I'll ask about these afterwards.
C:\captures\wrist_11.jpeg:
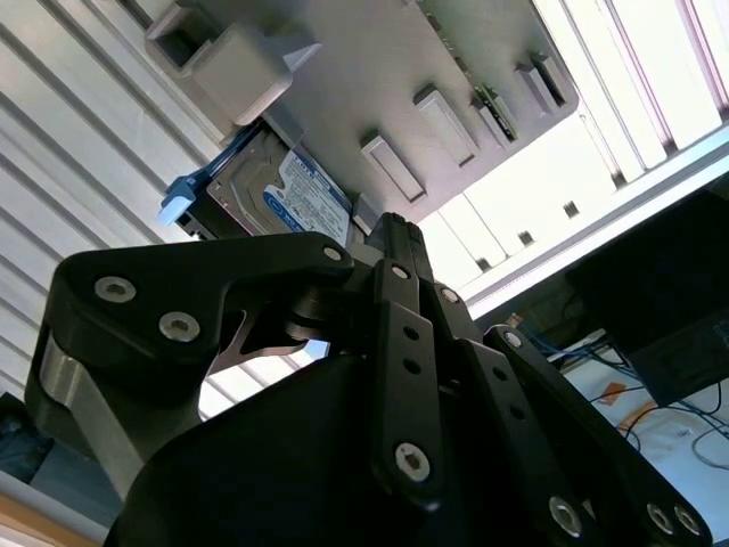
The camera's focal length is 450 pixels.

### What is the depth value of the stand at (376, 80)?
~11.6 inches

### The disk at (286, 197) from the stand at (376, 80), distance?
~4.5 inches

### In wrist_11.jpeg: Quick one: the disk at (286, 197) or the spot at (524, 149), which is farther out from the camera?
The spot at (524, 149)

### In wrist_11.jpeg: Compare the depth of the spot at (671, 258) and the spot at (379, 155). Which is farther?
The spot at (671, 258)

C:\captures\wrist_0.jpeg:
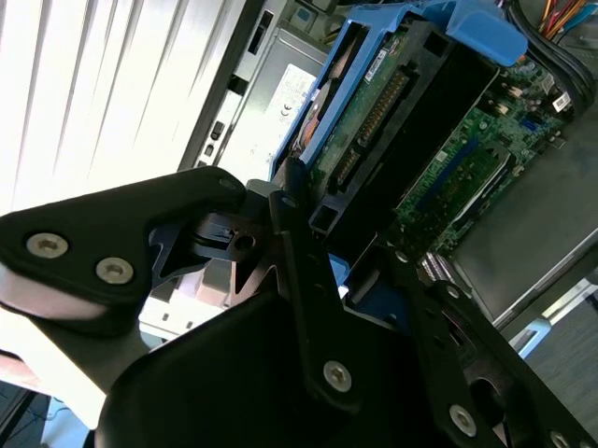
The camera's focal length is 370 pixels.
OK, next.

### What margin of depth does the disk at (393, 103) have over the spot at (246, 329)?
~1.6 inches

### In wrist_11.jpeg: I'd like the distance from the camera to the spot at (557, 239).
~14.2 inches

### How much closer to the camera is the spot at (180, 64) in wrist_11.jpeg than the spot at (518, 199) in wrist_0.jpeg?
6.7 inches

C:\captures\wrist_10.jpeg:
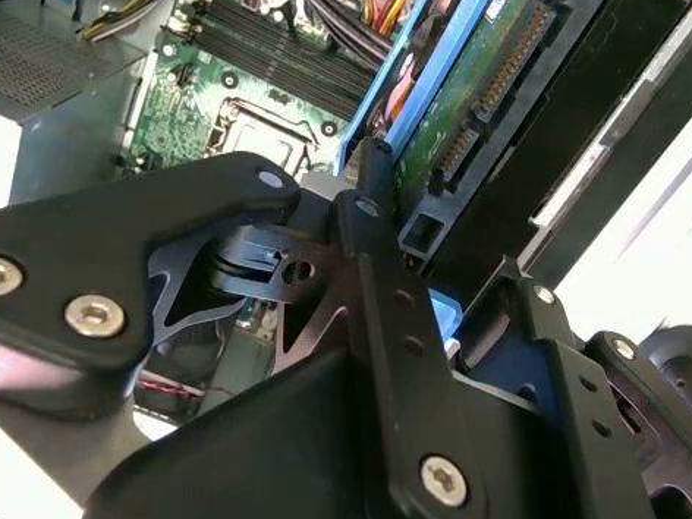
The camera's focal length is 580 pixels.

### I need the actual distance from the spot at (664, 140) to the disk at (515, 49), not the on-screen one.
~6.0 inches

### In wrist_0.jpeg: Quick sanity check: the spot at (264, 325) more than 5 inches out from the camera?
No

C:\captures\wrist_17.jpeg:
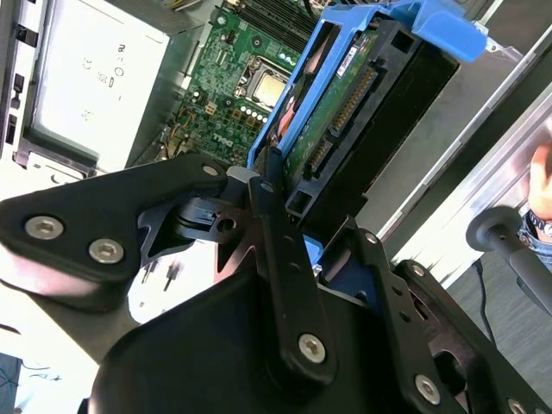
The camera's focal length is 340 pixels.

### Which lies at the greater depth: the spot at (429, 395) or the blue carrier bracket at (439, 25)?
The blue carrier bracket at (439, 25)

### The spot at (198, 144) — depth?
~16.9 inches

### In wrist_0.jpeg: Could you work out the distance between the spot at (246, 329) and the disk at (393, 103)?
~3.2 inches

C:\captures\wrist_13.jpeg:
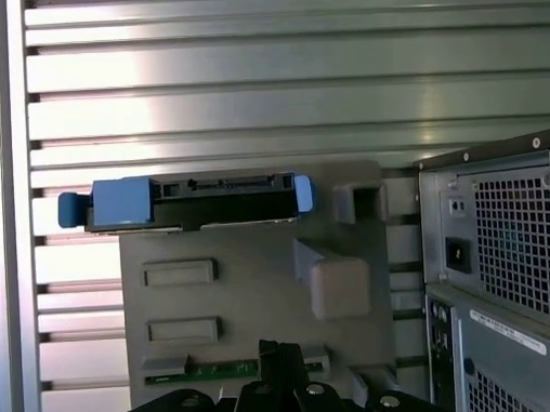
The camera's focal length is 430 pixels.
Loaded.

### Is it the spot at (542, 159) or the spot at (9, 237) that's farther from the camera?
The spot at (9, 237)

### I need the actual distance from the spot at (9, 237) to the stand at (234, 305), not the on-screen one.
~7.7 inches

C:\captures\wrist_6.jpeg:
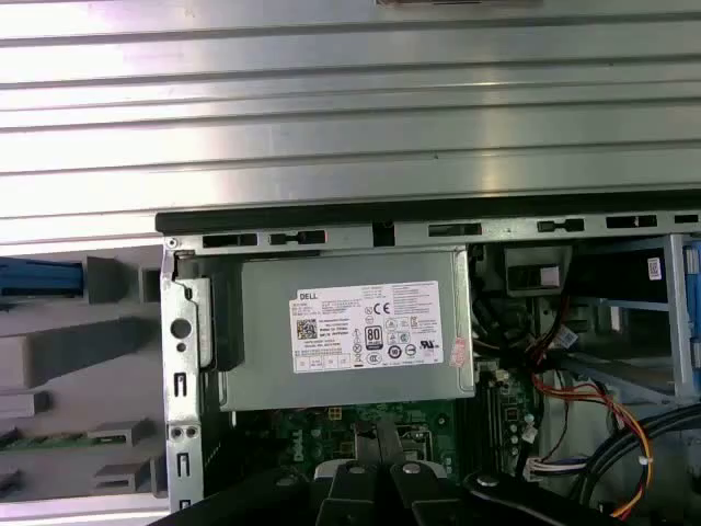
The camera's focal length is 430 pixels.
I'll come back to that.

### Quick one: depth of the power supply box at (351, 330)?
~8.7 inches

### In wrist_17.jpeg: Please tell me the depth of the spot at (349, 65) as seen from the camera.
~5.4 inches

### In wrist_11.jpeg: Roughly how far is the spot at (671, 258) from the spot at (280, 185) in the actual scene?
~45.6 inches

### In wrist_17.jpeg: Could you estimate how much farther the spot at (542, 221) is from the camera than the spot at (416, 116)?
~14.8 inches

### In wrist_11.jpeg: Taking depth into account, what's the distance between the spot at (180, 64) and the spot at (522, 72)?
~8.3 inches

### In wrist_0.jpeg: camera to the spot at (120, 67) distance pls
~15.6 inches

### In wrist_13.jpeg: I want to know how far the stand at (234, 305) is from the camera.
~13.7 inches

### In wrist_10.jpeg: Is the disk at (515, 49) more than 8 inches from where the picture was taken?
No

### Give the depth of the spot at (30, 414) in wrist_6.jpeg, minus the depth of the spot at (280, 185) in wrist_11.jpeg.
4.3 inches

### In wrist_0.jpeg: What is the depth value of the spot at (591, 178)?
~13.9 inches

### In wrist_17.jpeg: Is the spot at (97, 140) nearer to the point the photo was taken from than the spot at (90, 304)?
No

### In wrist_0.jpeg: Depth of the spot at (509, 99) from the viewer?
~15.3 inches

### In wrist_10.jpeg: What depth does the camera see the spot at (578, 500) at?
~2.8 inches

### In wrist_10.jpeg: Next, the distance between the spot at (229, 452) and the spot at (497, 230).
~3.5 inches

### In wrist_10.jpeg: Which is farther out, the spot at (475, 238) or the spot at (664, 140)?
The spot at (664, 140)

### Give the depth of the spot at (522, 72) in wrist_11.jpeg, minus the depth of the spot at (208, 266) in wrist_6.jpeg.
3.0 inches

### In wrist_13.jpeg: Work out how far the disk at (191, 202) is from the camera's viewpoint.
~7.8 inches

